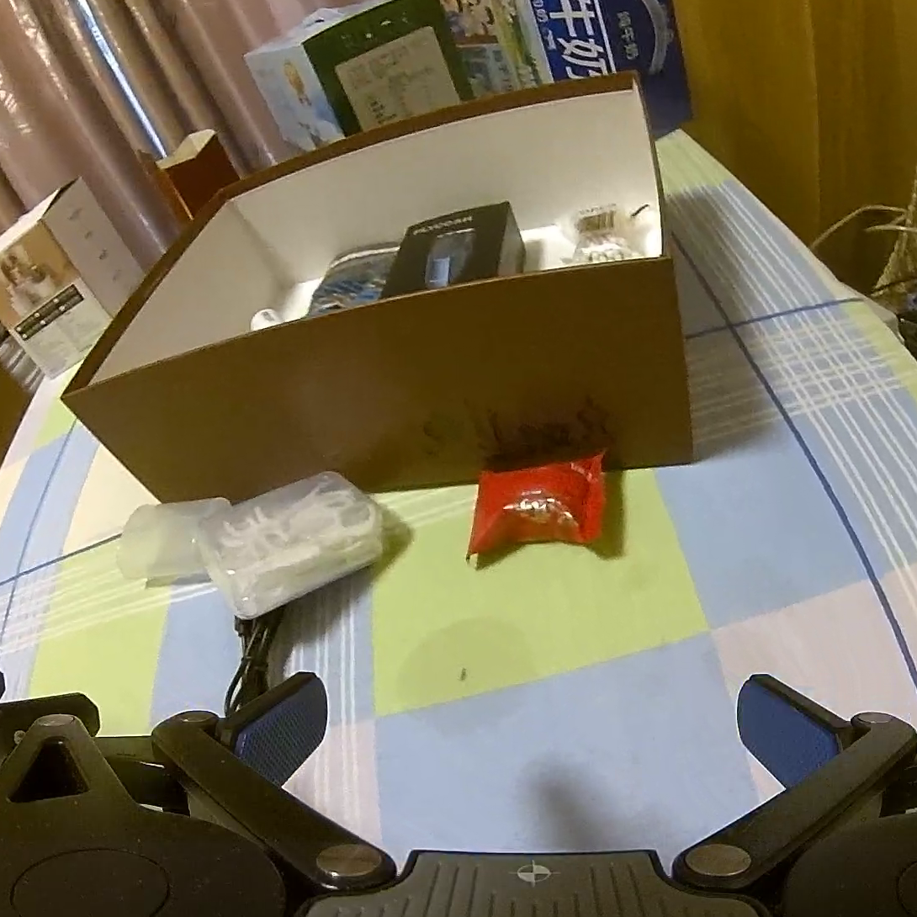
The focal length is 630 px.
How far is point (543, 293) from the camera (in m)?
0.218
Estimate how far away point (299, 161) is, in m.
0.397
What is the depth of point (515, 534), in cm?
28.6
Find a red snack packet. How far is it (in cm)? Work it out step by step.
Position in the image: (555, 502)
Edge pixels: (475, 511), (604, 497)
Size in pixels = √((604 - 475)² + (511 - 497)²) = 130 px
True size ≈ 5.9 cm
Distance from the camera = focal length × true size / size in pixels = 630 × 5.9 / 130 = 28.6 cm
